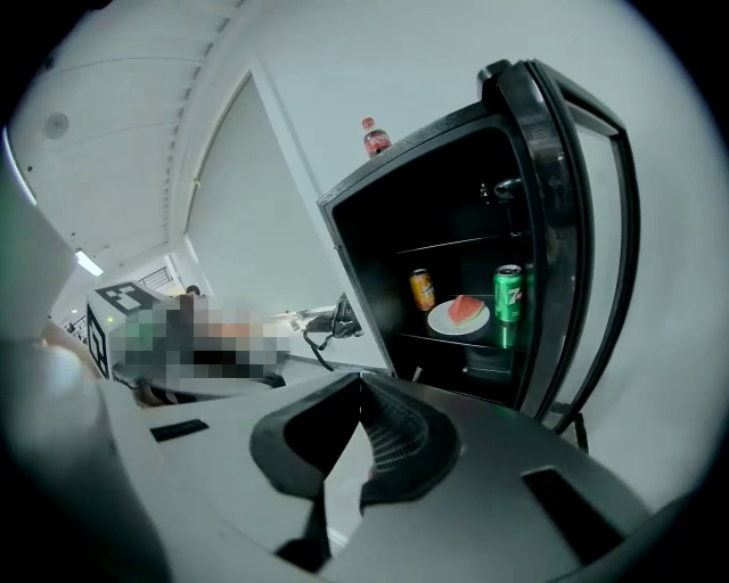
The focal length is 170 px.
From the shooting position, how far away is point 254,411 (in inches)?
2.18

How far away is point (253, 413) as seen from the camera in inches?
2.12

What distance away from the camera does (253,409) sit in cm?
5.7

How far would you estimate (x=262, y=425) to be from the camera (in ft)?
0.159

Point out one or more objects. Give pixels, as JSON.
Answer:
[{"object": "red-capped bottle", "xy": [375, 137]}, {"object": "shelf", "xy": [484, 338]}, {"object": "watermelon slice", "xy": [465, 306]}, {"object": "green can", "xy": [508, 293]}, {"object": "door", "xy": [570, 227]}, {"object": "orange can", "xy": [422, 289]}]
